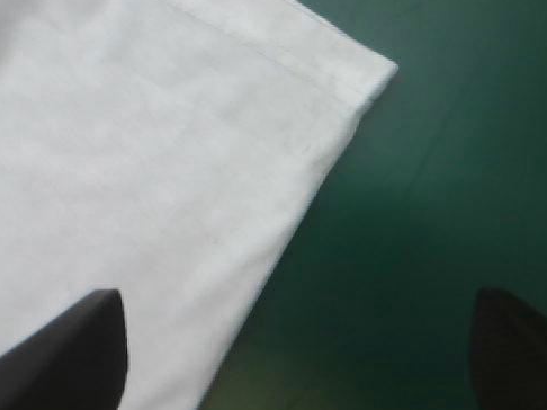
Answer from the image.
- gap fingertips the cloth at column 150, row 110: 12.7 centimetres
